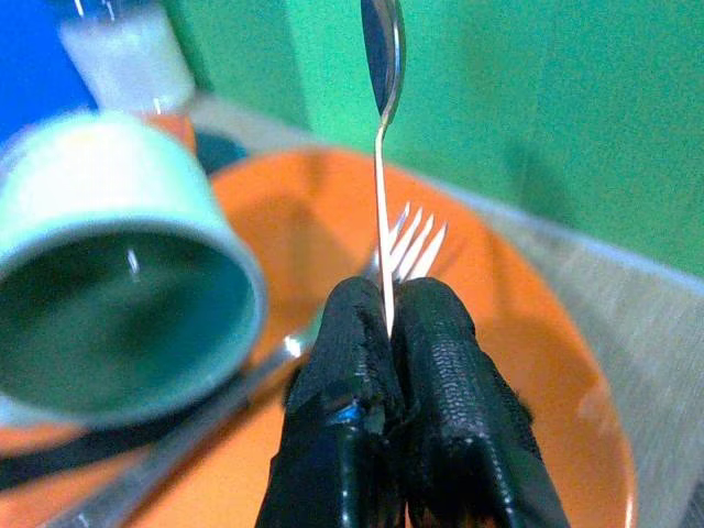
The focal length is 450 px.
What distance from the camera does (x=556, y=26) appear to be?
0.19 m

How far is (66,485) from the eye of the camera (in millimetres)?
143

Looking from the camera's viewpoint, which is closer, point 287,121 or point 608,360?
point 608,360

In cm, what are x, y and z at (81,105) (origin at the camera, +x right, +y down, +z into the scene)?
(-29.4, -16.8, 48.1)

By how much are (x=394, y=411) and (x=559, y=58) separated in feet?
0.64

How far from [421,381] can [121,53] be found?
17.89 inches

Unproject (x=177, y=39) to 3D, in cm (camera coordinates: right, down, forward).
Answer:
(-16.9, -21.3, 42.8)

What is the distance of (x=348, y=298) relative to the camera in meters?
0.08

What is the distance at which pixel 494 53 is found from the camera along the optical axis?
211 mm

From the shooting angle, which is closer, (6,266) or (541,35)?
(6,266)

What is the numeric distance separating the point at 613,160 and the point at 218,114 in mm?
357

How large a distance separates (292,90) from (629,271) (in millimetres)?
261

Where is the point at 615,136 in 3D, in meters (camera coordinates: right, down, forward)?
(0.120, -0.056, 0.202)

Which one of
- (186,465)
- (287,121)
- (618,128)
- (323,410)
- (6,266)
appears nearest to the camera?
(323,410)

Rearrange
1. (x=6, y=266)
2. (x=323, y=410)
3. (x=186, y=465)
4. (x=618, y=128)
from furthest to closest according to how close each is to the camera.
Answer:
(x=618, y=128), (x=186, y=465), (x=6, y=266), (x=323, y=410)

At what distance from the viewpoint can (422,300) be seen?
8.3 cm

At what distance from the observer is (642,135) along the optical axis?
0.638 ft

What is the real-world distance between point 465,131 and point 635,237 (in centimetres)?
10.4

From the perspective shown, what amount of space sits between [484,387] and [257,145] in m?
0.37

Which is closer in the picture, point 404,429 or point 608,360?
point 404,429

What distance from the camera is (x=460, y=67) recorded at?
8.93 inches

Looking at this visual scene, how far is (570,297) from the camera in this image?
0.766ft

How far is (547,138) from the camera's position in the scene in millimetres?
224
